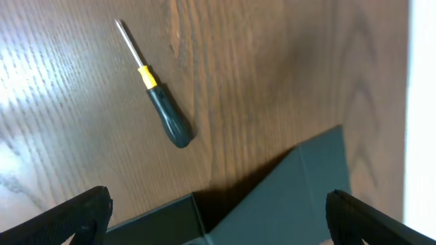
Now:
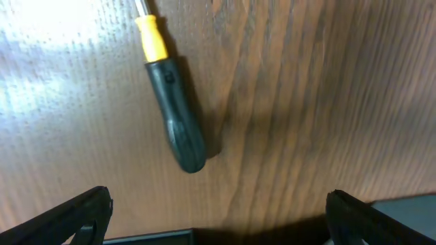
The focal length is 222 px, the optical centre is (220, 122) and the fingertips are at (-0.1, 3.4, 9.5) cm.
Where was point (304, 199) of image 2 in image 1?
[255, 153]
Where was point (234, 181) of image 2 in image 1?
[209, 151]
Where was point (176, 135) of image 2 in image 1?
[170, 125]
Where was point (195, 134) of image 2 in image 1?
[180, 123]
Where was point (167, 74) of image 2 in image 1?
[159, 93]
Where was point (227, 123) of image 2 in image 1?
[196, 115]
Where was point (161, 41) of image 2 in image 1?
[152, 77]
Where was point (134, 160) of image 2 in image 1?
[146, 151]
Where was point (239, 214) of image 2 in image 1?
[219, 174]
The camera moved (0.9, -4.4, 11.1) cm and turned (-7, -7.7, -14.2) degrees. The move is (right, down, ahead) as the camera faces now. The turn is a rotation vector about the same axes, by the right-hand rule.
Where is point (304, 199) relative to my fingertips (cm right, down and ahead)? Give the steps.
Same point in image 1: (255, 153)
Lens distortion: small
With the camera's turn undone = (255, 153) rotated by (7, 7.7, 14.2) degrees = (280, 138)
Shift in y = 138 - 199 = -61 px
Pixels from centre = 138 - 122 = 16 px
Depth = (focal length * move down - pixels from centre * move ahead) / shift = (222 * (-4.4) - 16 * 11.1) / (-61) = (-976.8 - 177.6) / (-61) = -1154.4 / (-61) = 18.9 cm
Right of the camera ~ 7.3 cm
Down from the camera ~ 6.7 cm
Offset = (right, down, depth) - fingertips = (7.3, 6.7, 18.9) - (-0.1, 3.4, 9.5) = (7.4, 3.3, 9.4) cm
Between the fingers? no
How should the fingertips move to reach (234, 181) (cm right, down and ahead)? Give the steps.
Same point in image 1: (209, 151)
Lens distortion: small
With the camera's turn undone = (209, 151) rotated by (7, 7.7, 14.2) degrees = (235, 124)
Shift in y = 124 - 181 = -57 px
Pixels from centre = 124 - 122 = 2 px
Depth = (focal length * move down - pixels from centre * move ahead) / shift = (222 * (-4.4) - 2 * 11.1) / (-57) = (-976.8 - 22.2) / (-57) = -999 / (-57) = 17.5 cm
Right of the camera = (x - centre x) * depth / focal length = (234 - 220) * 17.5 / 222 = 1.1 cm
Down from the camera = (y - centre y) * depth / focal length = (181 - 122) * 17.5 / 222 = 4.7 cm
Offset = (right, down, depth) - fingertips = (1.1, 4.7, 17.5) - (-0.1, 3.4, 9.5) = (1.2, 1.3, 8.0) cm
Between the fingers? no
